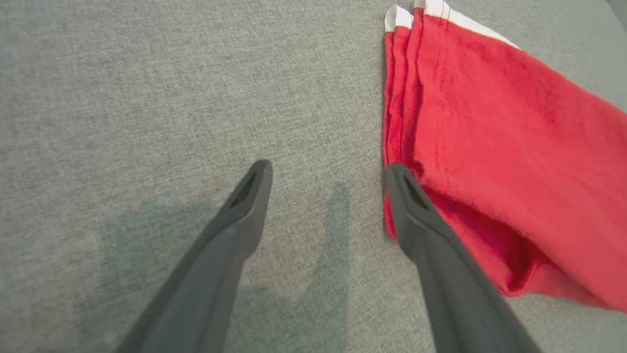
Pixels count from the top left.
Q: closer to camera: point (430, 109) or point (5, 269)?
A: Comparing point (430, 109) with point (5, 269), the nearer to the camera is point (5, 269).
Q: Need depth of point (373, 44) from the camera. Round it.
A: The z-distance from the camera to point (373, 44) is 17 cm.
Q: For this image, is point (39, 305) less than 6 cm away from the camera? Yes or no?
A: no
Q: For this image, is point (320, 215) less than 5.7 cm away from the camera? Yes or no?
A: no
